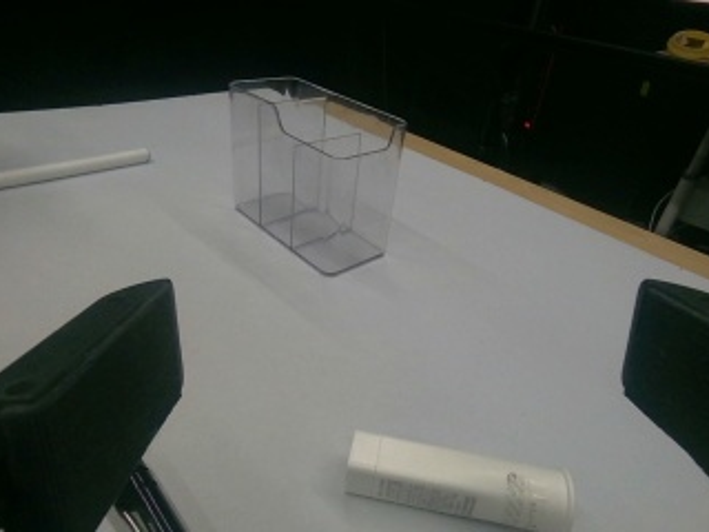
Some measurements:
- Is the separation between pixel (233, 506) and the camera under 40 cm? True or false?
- true
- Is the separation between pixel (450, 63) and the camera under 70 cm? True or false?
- false
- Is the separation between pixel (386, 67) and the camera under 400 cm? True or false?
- true
